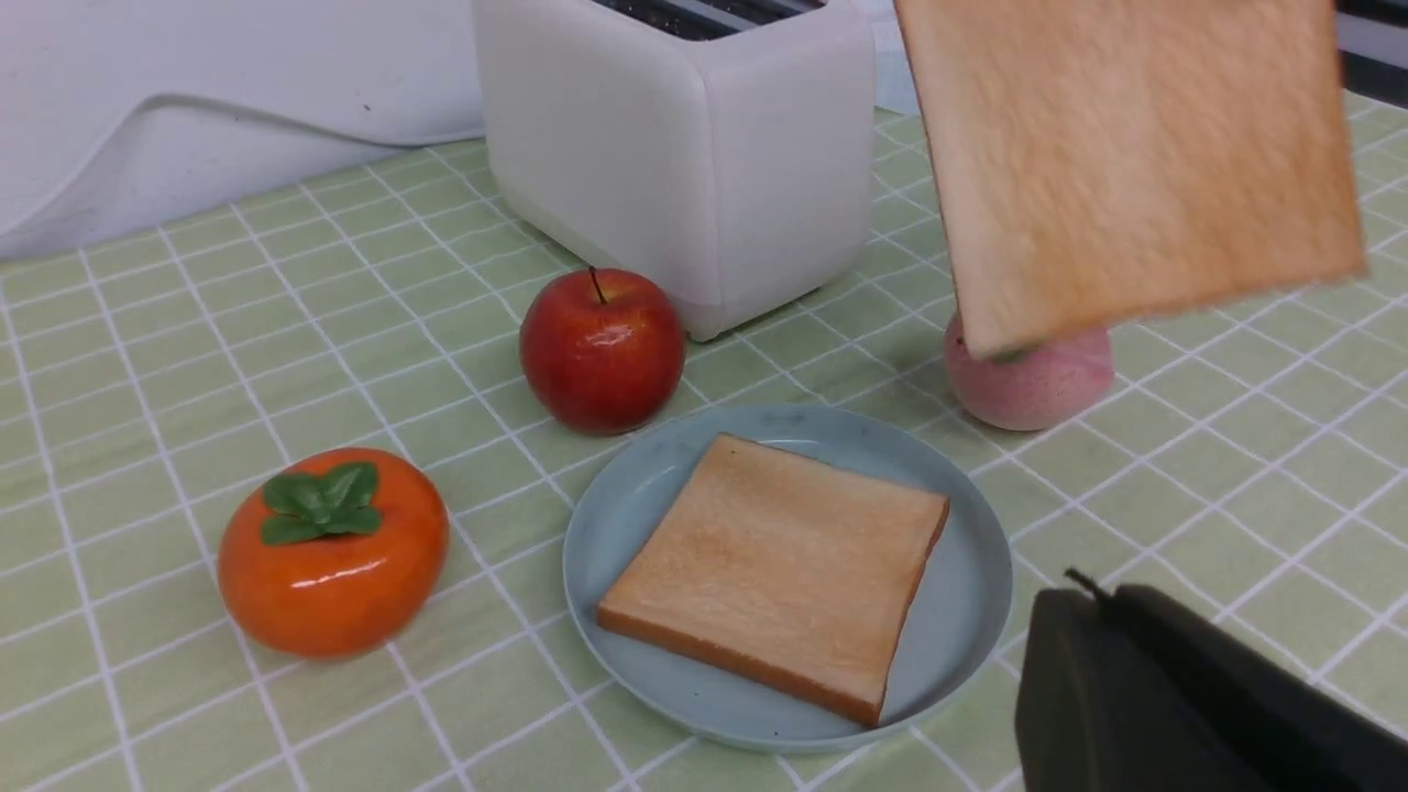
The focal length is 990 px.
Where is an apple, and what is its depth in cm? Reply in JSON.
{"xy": [603, 331], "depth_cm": 44.8}
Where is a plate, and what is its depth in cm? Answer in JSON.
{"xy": [721, 705], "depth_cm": 37.1}
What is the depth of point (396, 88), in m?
0.678
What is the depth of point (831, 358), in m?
0.563
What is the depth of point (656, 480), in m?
0.468
